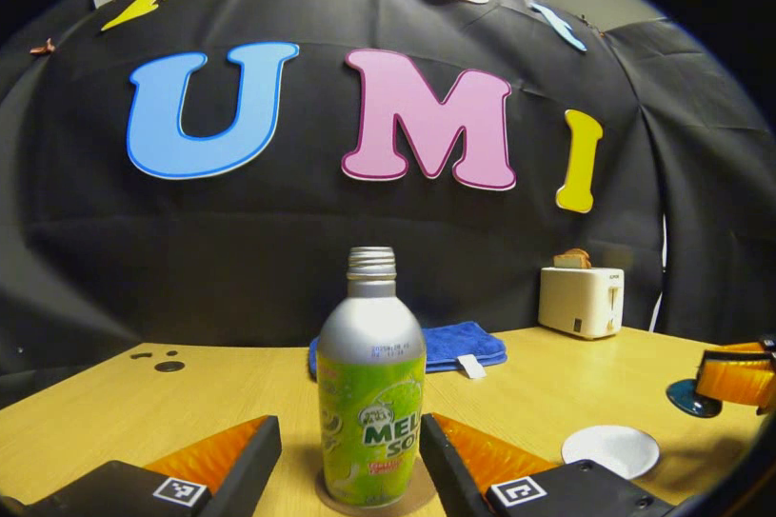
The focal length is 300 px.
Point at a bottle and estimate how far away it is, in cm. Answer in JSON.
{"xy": [372, 388], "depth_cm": 14.5}
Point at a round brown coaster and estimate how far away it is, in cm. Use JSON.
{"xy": [423, 497], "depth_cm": 16.3}
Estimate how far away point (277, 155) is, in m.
0.442
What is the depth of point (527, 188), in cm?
54.0
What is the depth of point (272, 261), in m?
0.503
